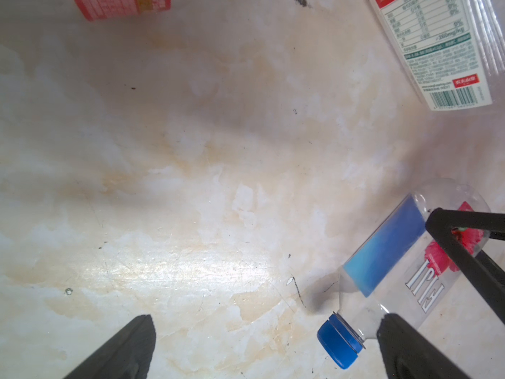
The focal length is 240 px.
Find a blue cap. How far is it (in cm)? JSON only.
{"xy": [343, 345], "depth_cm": 17.6}
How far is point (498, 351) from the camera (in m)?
0.40
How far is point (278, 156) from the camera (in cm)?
16.3
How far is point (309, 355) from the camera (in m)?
0.22
